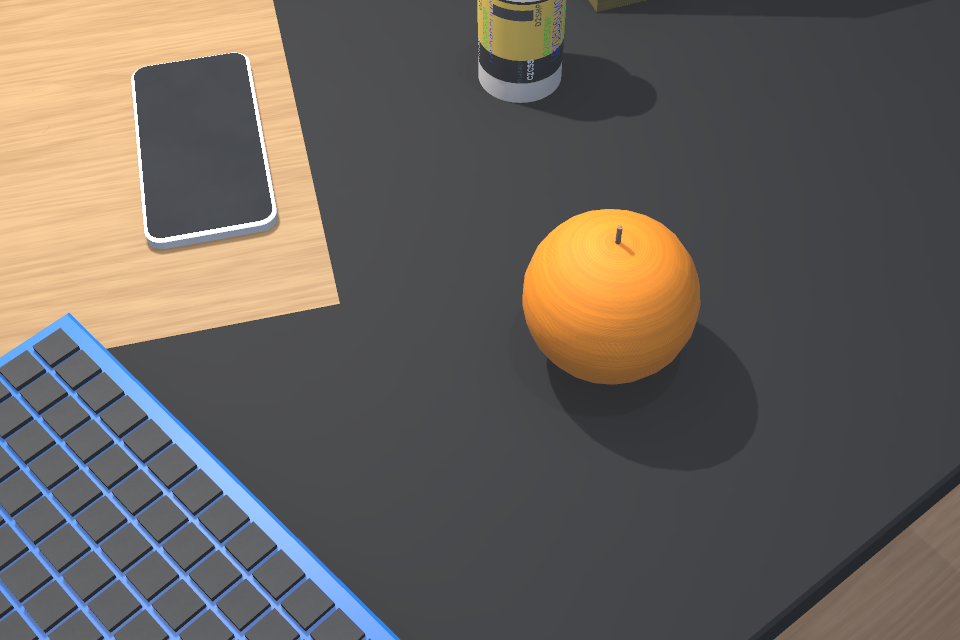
Query: Camera-to-spot at 723,117 range (m)? Just the number.
Result: 0.687
Query: depth from camera for the phone @ 201,151
Measure in m. Just the number.
Result: 0.660
Query: How long would a straight line from the phone @ 201,151 to the spot at 712,434 be (m)? Just the number.
Result: 0.327
Query: How much is the distance from the spot at 276,533 to the spot at 406,22 (m)? Just the number.
Result: 0.373
